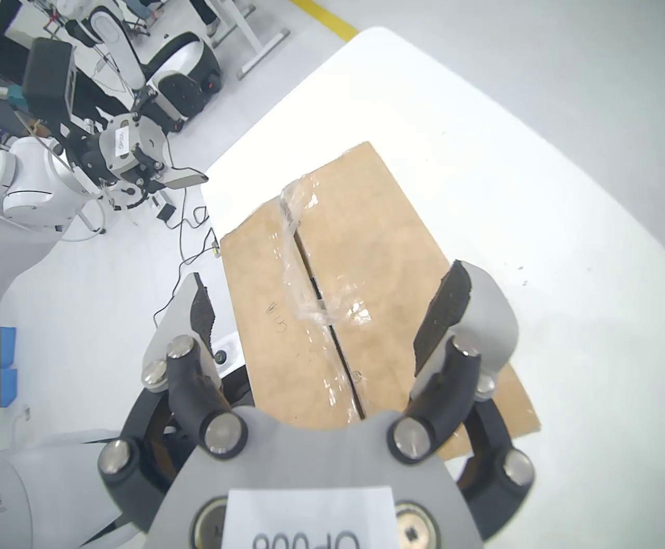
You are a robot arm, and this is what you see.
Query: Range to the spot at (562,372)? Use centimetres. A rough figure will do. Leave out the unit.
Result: 27
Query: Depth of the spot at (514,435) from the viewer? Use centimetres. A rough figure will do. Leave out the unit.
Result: 17
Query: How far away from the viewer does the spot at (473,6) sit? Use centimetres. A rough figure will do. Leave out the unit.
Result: 117
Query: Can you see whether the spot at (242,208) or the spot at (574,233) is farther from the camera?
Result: spot at (242,208)
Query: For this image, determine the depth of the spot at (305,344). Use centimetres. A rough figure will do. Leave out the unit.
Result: 26
